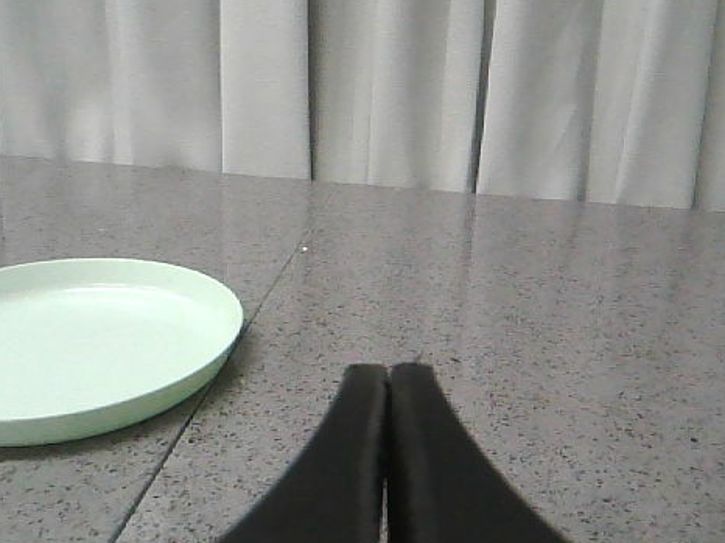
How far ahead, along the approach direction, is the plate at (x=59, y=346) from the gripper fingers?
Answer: 10.8 inches
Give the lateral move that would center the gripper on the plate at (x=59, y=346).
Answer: Left by 7.1 inches
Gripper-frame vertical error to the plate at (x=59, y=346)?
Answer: Down by 5.7 inches
